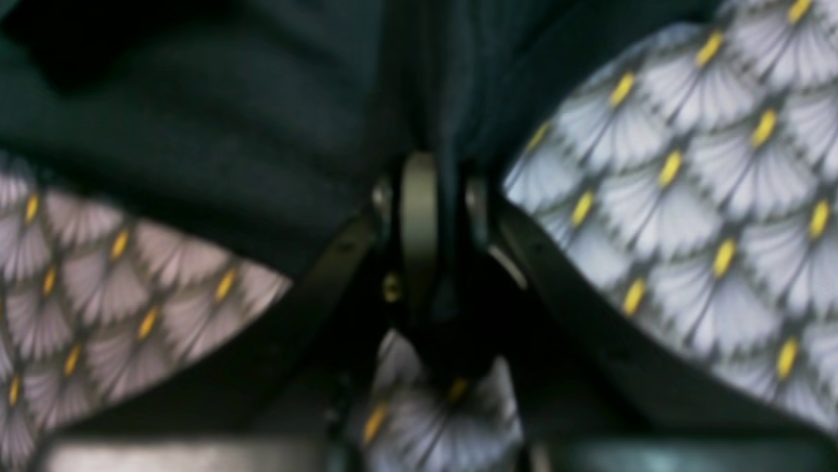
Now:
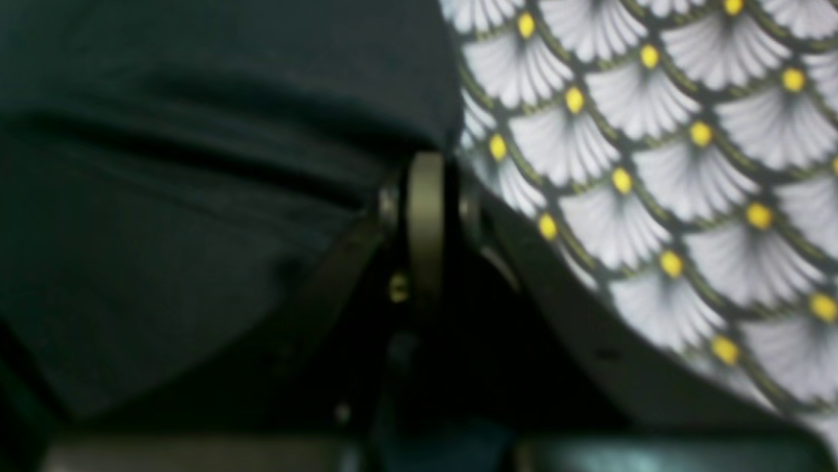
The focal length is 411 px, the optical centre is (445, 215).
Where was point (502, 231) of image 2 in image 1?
on the gripper
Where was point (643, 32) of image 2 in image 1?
out of view
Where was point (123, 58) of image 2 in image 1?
out of view
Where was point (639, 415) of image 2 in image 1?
on the gripper
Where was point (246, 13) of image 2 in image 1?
out of view
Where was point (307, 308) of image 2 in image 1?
on the gripper
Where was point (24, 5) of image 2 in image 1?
out of view
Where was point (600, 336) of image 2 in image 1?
on the gripper
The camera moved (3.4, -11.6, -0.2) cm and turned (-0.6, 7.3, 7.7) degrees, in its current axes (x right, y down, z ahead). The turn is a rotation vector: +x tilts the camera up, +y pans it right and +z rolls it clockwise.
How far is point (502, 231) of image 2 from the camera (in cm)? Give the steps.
In image 1: it moves with the camera, so can't triangulate
Depth by eye ≈ 8.5 cm
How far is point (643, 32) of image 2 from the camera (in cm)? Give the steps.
In image 1: out of view, so can't triangulate
Depth by eye ≈ 13.4 cm
